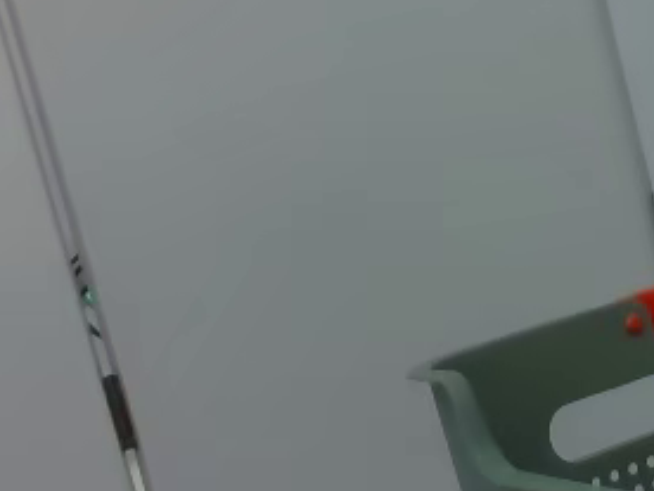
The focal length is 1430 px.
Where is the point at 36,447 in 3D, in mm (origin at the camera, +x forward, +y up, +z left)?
(805, -110, 157)

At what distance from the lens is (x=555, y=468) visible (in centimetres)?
62.7

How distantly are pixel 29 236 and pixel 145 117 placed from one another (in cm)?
9.1

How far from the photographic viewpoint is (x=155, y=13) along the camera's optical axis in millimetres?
823

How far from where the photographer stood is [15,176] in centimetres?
80.4

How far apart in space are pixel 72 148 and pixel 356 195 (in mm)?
164

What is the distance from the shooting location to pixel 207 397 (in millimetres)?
827

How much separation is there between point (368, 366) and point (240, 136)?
15.4 centimetres

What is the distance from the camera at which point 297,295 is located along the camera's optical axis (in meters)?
0.840

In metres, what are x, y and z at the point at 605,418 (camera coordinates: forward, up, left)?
(0.893, -0.109, -0.175)

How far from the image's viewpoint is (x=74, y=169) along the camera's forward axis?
2.663ft

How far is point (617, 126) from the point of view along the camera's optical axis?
2.928ft

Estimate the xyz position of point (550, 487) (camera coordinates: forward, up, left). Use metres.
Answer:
(0.479, -0.081, -0.075)

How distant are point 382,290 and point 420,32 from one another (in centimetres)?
15.7

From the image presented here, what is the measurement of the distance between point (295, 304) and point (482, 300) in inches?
4.58

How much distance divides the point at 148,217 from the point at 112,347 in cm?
7.5

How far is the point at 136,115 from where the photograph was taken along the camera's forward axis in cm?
82.0

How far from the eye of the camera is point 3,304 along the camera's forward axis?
31.57 inches
